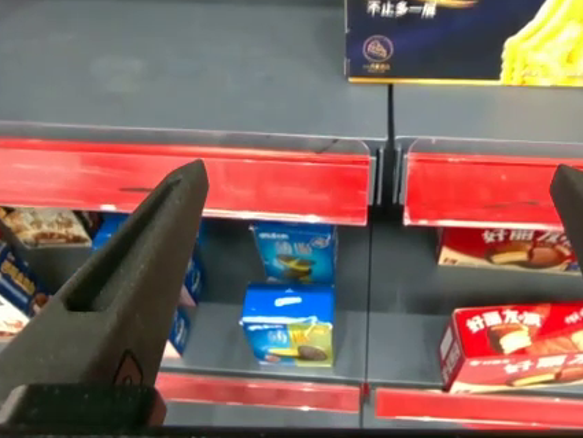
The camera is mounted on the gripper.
After spinning the image half a turn, is the red edge strip on the left-hand side? Return JSON.
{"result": "no"}
If the wrist turned the camera toward the red edge strip, would it be turning left or right? Return JSON.
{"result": "left"}
